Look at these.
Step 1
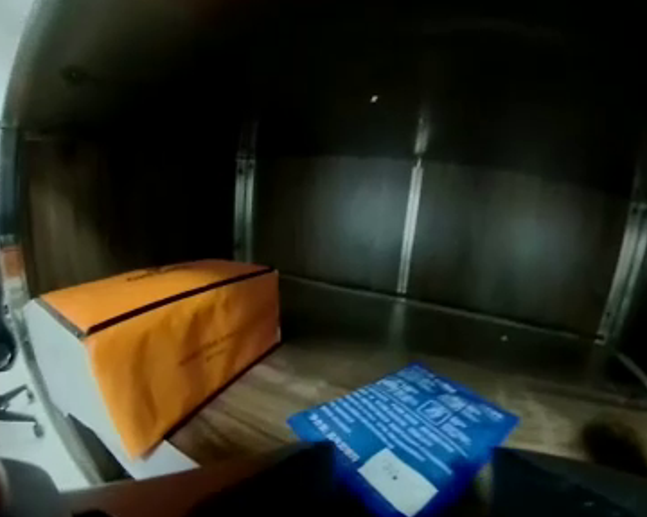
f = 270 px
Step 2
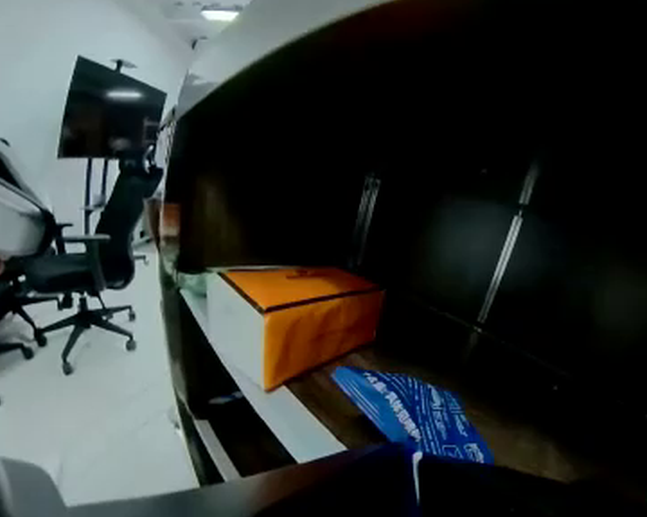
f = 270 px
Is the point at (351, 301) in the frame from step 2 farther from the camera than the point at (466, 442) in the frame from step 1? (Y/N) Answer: Y
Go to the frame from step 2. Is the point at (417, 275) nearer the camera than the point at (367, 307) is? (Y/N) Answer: N
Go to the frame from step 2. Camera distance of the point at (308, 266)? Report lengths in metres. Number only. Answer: 0.641
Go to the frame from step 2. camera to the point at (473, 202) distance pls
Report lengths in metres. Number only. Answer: 0.468
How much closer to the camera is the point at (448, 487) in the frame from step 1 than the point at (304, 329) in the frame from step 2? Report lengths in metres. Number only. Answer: 0.131
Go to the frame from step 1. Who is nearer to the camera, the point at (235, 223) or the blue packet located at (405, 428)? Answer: blue packet located at (405, 428)
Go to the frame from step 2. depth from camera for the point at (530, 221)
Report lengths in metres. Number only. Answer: 0.378
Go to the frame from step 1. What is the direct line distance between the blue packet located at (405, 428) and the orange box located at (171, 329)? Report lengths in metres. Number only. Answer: 0.145
